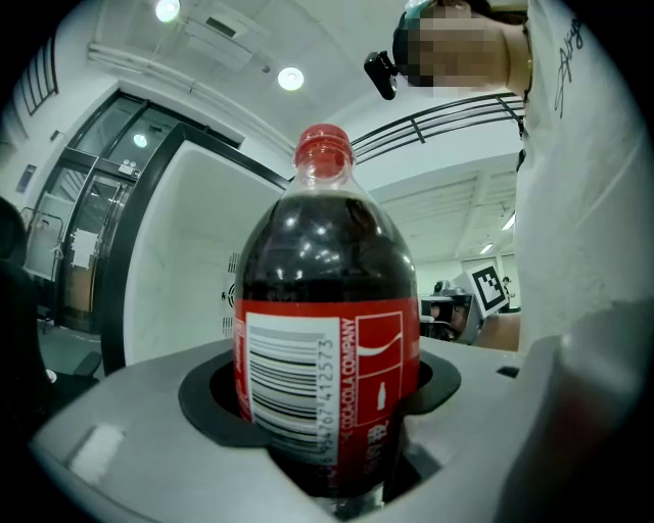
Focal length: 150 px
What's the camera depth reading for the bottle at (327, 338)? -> Roughly 5.0 cm.
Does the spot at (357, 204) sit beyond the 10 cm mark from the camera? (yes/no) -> no
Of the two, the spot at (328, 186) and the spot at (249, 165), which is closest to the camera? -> Closer: the spot at (328, 186)
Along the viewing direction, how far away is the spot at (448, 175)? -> It's about 149.2 cm away.
